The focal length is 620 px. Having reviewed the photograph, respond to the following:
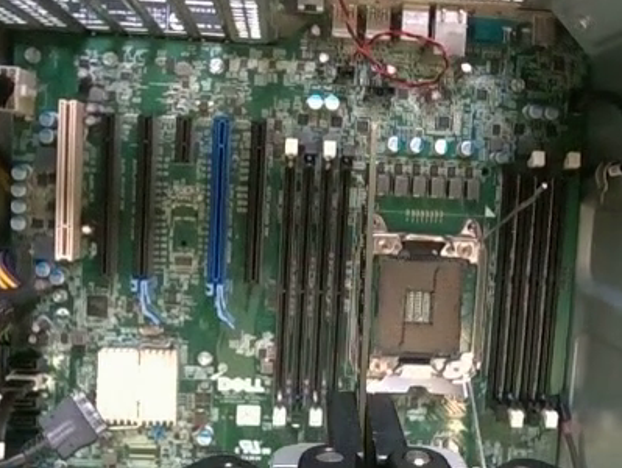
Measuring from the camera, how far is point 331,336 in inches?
13.86

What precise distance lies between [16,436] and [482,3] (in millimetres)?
340

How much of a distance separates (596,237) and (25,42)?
1.103ft

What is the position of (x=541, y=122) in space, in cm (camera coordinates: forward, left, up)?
(35.2, -13.2, 6.4)

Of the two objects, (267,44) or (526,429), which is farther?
(526,429)

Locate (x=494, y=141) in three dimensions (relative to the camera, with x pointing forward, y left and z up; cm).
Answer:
(35.1, -10.5, 5.3)

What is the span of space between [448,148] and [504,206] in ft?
0.15

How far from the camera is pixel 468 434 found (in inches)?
14.32

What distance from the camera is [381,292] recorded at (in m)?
0.35

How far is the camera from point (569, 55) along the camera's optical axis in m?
0.35

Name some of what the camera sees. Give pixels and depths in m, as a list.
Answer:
- CPU socket (417, 308): 0.356 m

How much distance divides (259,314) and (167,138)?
0.367 feet

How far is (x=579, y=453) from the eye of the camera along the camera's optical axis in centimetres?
35.8

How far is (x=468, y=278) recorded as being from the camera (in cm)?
35.7

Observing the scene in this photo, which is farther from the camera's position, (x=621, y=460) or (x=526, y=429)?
(x=526, y=429)

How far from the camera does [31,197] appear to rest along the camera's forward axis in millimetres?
337

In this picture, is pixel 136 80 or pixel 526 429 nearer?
pixel 136 80

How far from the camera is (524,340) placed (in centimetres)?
36.3
